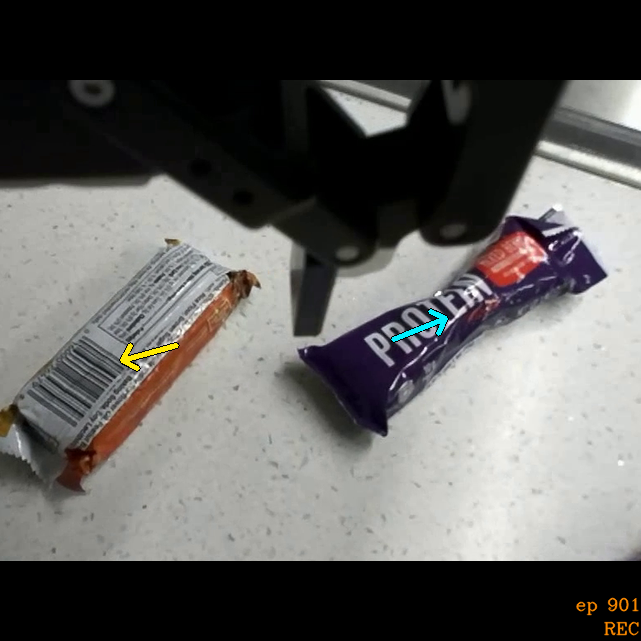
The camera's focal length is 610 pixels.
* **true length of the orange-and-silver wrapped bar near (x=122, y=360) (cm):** 10.9
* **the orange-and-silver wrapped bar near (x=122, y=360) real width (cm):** 4.1
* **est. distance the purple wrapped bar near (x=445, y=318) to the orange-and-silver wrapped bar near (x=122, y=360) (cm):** 12.8
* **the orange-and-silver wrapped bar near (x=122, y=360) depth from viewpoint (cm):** 23.0
